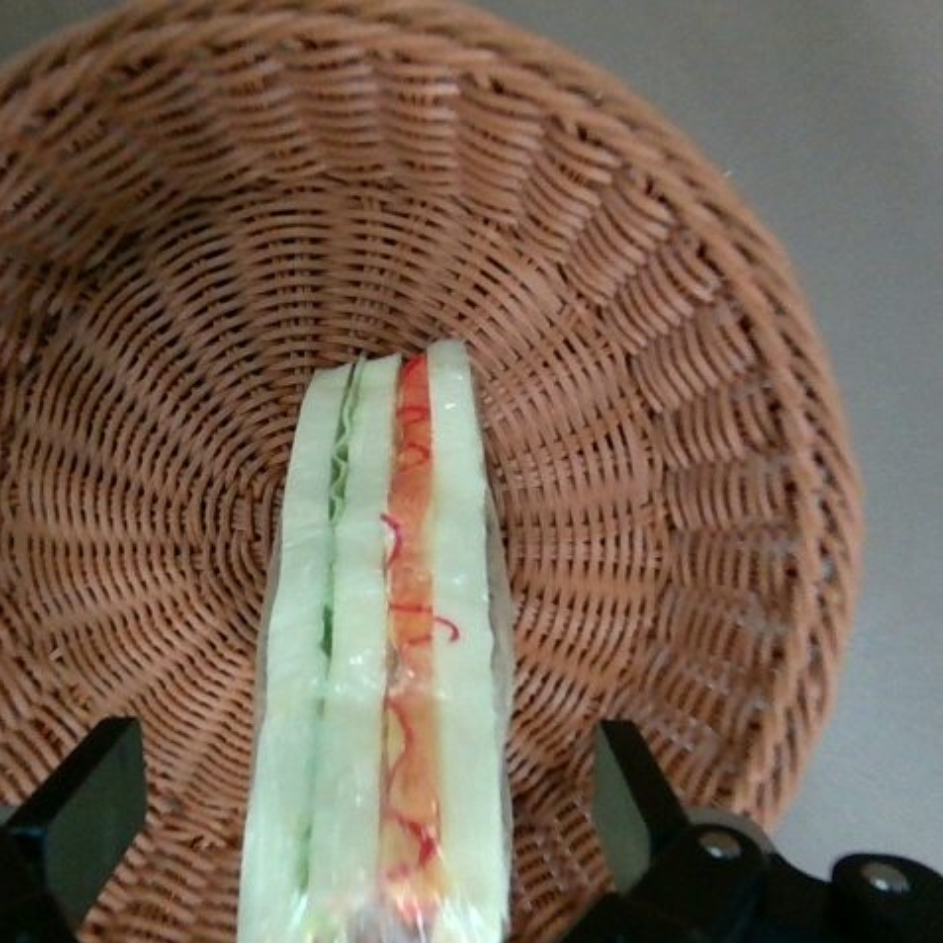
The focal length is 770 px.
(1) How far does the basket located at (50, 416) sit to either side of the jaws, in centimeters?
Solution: 11.2 cm left
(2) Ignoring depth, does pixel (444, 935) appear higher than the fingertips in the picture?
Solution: no
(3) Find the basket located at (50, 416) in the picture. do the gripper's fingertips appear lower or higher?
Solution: lower
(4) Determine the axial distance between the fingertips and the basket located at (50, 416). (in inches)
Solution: 3.8 in
